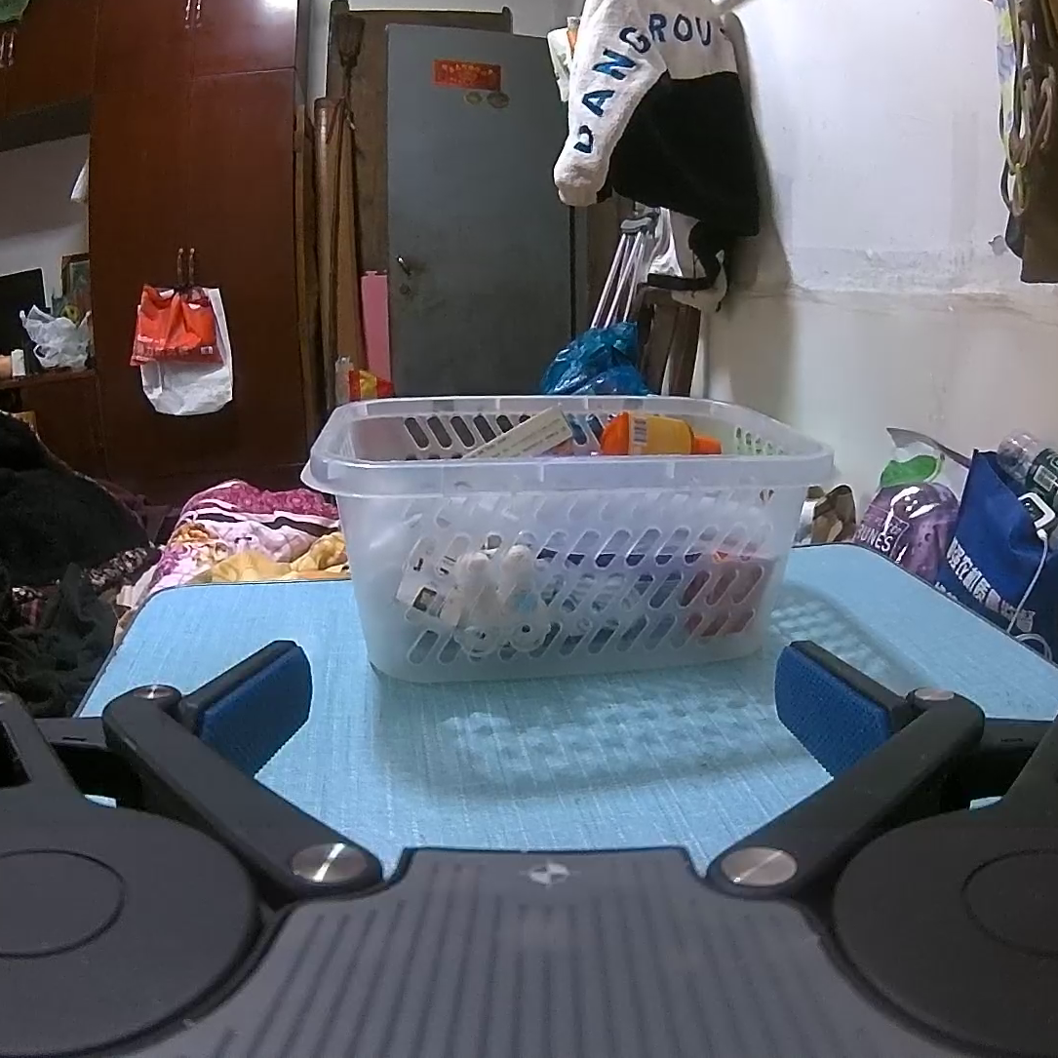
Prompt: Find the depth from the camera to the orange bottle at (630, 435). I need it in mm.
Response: 479 millimetres

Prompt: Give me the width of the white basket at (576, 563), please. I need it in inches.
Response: 9.6 inches

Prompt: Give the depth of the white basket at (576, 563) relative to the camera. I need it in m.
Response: 0.371 metres

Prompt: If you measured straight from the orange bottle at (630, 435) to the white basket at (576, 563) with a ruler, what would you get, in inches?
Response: 5.4 inches

